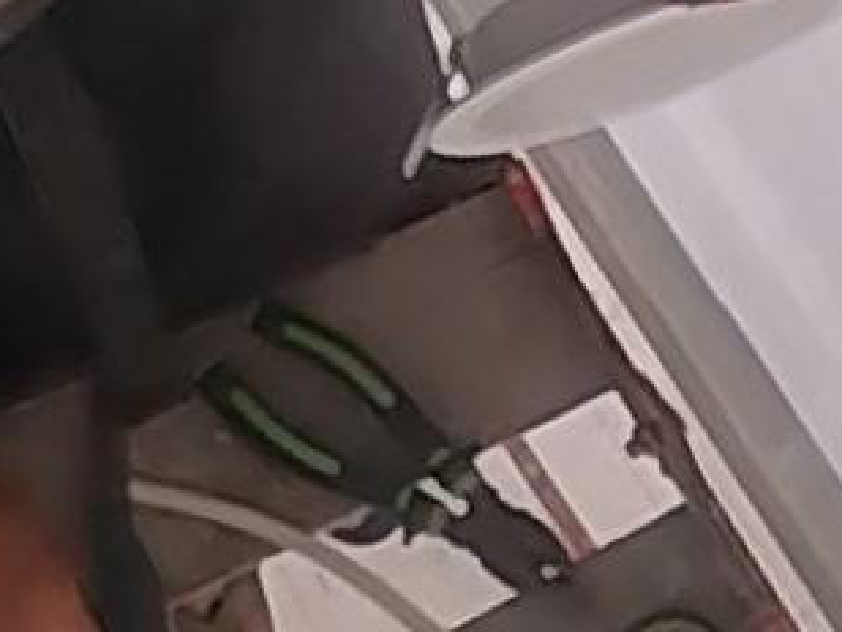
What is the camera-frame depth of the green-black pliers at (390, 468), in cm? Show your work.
Opposite edges: (248, 322), (540, 593)
Real size parallel to the image plane ≈ 15.2 cm
Apparent size = √((540 − 248)² + (593 − 322)²) = 398 px
Focal length ≈ 1880 px
Distance from the camera = focal length × real size / apparent size = 1880 × 15.2 / 398 = 71.8 cm
